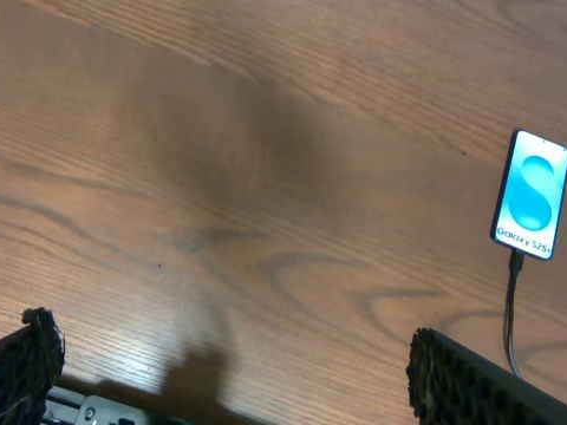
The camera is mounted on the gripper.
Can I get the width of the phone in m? 0.079
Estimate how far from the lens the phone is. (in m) 0.478
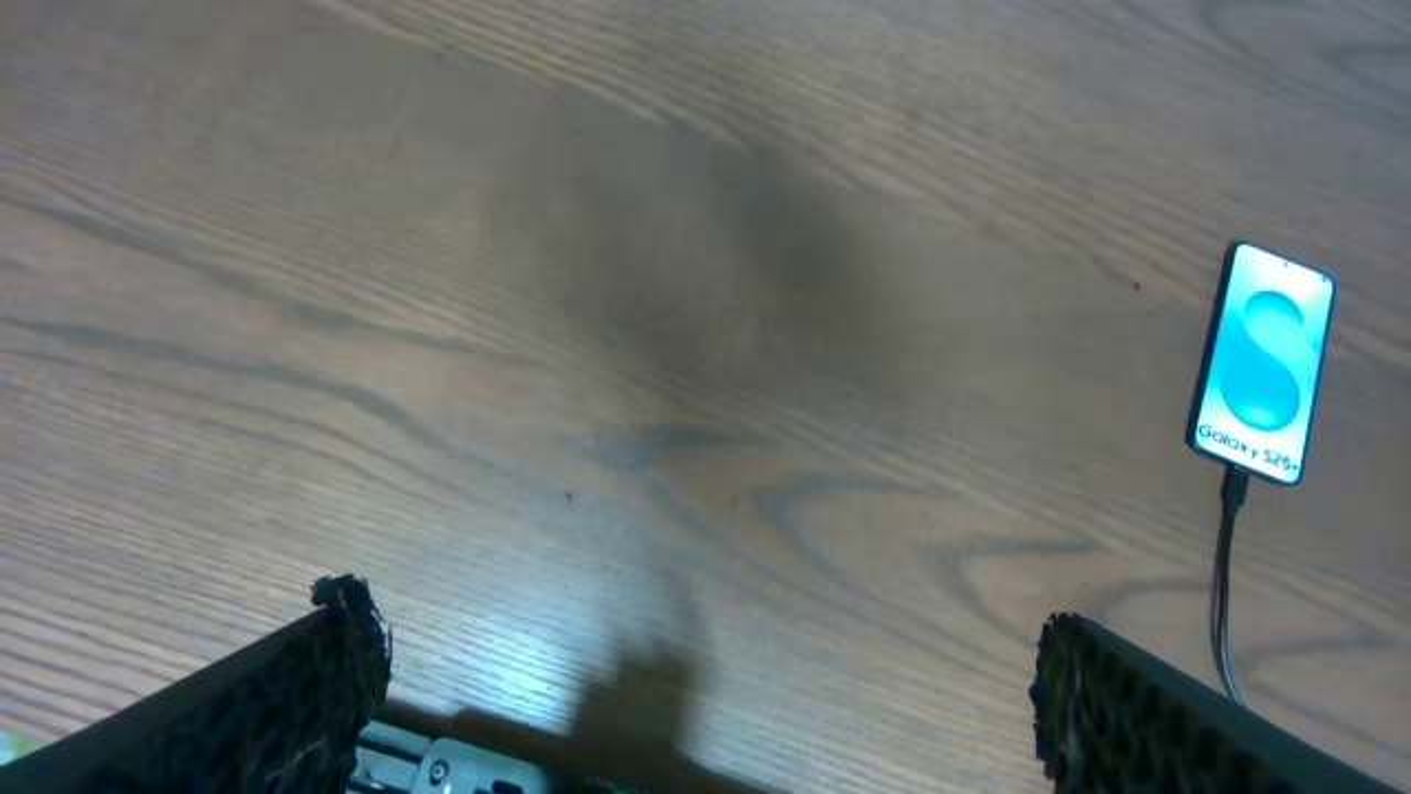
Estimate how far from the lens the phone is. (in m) 0.479
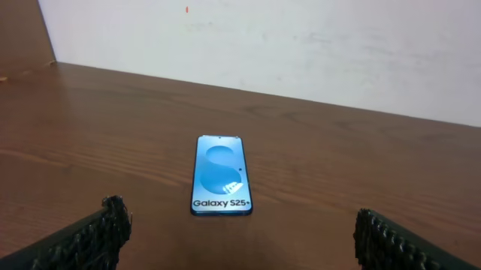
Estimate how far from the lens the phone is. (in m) 0.315
